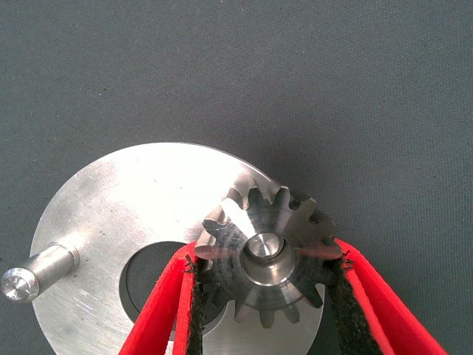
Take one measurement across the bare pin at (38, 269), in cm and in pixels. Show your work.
Physical size ≈ 1.4 cm
Endpoints: (30, 257), (50, 286)
Size in pixels = √((50 - 30)² + (286 - 257)²) = 35 px
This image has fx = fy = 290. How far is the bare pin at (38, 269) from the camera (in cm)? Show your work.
Distance = focal length × physical size / size in pixels = 290 × 1.4 / 35 = 11.6 cm
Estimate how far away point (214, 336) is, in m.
0.132
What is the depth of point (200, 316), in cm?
7.5
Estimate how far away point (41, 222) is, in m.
0.125
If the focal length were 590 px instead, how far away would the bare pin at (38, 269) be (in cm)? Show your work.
Distance = focal length × physical size / size in pixels = 590 × 1.4 / 35 = 23.6 cm
